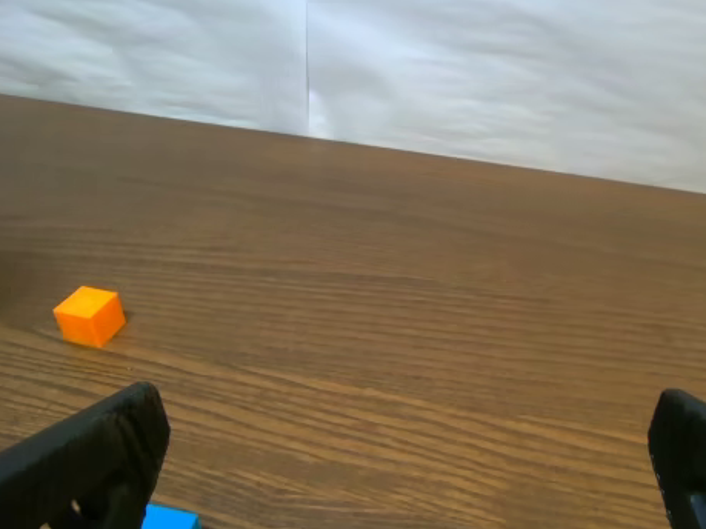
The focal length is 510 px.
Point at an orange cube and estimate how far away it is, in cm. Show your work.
Location: (91, 319)
Edges: (67, 339), (114, 292)
Apparent size = √((114 − 67)² + (339 − 292)²) = 66 px
Real size ≈ 4.1 cm
Depth = focal length × real size ÷ apparent size = 510 × 4.1 ÷ 66 = 31.7 cm
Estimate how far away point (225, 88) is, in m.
0.64
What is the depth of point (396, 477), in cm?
26.6
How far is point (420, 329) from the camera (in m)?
0.37
